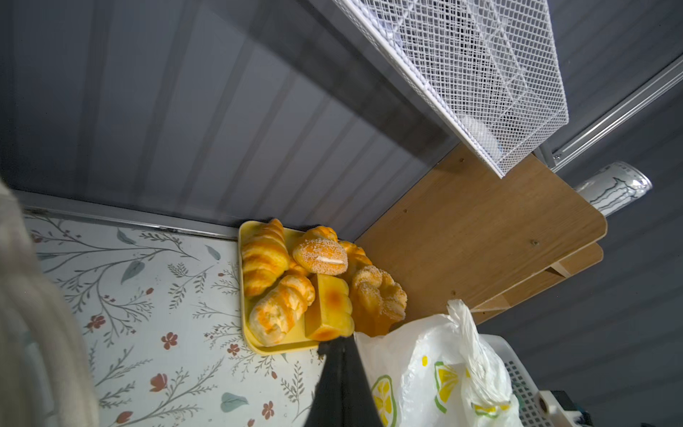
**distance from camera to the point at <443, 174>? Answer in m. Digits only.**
0.514

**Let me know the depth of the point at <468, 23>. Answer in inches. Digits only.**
8.1

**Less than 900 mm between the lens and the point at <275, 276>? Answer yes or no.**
yes

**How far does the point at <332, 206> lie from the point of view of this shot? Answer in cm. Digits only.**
51.9

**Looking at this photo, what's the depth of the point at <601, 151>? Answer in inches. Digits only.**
24.0

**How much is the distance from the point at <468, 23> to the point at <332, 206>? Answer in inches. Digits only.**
14.4

